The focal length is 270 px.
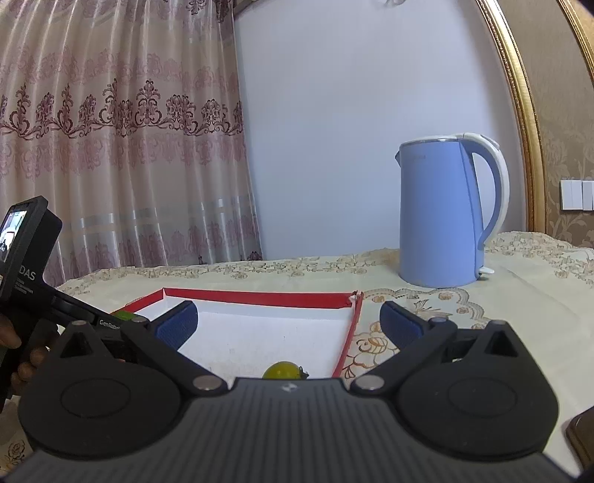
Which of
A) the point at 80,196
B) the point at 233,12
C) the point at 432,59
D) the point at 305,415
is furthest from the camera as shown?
the point at 233,12

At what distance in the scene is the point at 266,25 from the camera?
3.849ft

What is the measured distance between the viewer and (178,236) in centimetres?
112.0

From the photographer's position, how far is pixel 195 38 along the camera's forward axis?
1.15 m

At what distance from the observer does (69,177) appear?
31.46 inches

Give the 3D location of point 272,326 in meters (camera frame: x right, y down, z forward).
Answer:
(-0.019, 0.112, 0.332)

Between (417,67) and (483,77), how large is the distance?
0.26 metres

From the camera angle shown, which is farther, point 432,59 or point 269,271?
point 432,59

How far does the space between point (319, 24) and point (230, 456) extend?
1.41 m

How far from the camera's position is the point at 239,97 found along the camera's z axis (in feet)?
4.47

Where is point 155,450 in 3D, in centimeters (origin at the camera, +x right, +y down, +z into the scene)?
(-2.3, 3.7, 3.3)

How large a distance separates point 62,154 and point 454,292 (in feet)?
3.99

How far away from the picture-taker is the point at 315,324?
1.059ft

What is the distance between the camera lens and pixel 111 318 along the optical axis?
18.7cm

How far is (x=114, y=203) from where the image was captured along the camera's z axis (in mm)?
912

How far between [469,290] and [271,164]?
113.8 cm

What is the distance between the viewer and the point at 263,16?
117.1cm

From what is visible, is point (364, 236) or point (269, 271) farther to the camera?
point (364, 236)

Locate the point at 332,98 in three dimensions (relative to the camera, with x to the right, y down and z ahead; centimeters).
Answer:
(19.1, -58.7, 107.3)

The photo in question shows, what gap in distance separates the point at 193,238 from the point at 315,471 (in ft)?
4.13

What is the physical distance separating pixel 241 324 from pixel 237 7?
1809 mm

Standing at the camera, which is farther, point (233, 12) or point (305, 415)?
point (233, 12)

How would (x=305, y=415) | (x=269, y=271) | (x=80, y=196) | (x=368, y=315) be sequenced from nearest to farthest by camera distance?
(x=305, y=415) < (x=368, y=315) < (x=269, y=271) < (x=80, y=196)
